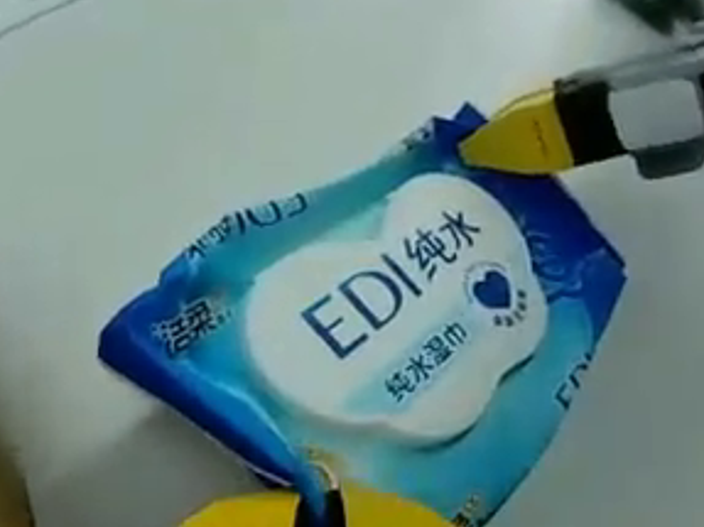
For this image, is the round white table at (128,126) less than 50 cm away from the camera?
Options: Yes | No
Yes
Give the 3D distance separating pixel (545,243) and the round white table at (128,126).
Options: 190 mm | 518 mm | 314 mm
190 mm
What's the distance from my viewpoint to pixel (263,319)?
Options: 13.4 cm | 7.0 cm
13.4 cm
